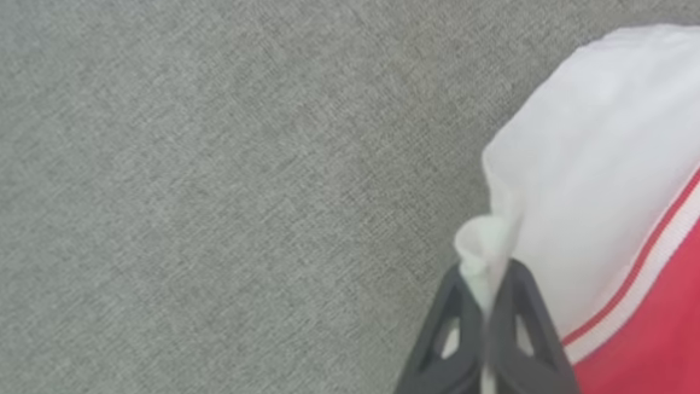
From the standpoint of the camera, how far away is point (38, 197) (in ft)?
0.809

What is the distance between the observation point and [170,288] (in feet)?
0.738

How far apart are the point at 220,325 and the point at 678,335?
15.5 centimetres

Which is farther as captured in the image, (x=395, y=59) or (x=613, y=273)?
(x=395, y=59)

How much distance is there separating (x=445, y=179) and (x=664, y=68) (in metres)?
0.080

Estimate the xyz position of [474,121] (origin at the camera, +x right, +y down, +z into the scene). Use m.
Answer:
(0.042, -0.026, 0.201)

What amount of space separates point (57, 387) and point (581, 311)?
18.3 centimetres

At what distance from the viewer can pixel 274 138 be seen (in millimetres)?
221

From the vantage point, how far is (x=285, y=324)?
0.211 meters

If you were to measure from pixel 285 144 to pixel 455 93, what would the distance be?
62 millimetres

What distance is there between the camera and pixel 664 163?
174 mm

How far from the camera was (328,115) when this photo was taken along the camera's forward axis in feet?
0.711

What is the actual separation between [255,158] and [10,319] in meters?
0.106

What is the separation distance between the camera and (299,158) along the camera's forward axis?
21.8 cm

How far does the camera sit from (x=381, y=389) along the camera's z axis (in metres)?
0.199

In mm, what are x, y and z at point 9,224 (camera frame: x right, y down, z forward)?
(-120, 10, 249)

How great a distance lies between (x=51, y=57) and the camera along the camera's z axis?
0.256 m

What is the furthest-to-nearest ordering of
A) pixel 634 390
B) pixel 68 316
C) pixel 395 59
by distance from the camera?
pixel 68 316, pixel 395 59, pixel 634 390

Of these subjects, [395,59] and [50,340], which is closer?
[395,59]

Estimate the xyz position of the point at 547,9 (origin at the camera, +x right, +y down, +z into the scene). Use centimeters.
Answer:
(6.7, -6.6, 19.9)

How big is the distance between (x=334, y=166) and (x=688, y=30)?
0.420ft

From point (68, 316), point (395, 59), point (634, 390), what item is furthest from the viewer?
point (68, 316)

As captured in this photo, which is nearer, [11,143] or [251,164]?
[251,164]
